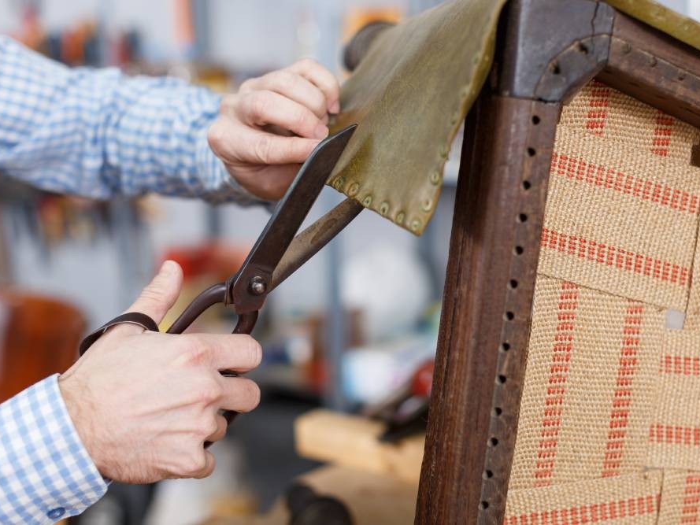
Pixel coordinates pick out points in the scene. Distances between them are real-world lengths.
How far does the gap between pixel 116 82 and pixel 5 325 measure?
769 mm

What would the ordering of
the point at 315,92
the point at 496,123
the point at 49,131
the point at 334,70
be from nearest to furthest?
the point at 496,123
the point at 315,92
the point at 49,131
the point at 334,70

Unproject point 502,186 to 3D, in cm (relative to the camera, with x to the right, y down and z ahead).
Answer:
(11, -5, 49)

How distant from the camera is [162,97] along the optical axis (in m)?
1.06

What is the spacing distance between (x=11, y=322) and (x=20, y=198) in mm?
1790

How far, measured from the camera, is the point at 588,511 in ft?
1.83

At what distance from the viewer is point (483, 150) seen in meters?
0.51

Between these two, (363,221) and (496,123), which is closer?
(496,123)

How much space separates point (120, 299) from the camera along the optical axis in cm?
317

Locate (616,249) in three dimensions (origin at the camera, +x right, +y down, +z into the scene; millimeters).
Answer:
(208, -10, 547)

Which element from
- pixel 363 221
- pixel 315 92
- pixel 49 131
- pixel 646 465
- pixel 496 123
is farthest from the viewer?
pixel 363 221

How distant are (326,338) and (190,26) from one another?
1.51m

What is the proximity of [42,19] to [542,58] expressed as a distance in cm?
312

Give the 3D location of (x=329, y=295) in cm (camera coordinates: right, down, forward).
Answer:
(-7, 12, 253)

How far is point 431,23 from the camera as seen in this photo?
64cm

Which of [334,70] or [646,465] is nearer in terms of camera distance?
[646,465]

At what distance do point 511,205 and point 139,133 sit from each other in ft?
2.38

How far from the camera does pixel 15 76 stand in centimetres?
108

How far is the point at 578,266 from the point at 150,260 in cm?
276

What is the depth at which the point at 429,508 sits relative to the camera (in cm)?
56

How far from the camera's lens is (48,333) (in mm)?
1599

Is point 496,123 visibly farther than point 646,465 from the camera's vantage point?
No

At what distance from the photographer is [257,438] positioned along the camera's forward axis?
295 cm
